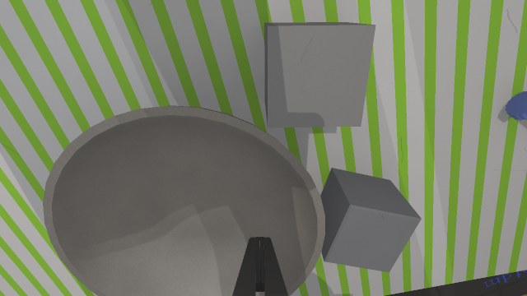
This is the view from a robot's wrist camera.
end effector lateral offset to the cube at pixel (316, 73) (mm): right by 17
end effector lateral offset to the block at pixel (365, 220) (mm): right by 40
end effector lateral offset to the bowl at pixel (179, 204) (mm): left by 38
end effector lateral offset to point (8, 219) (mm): left by 123
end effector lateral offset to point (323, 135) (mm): right by 28
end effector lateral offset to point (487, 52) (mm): right by 89
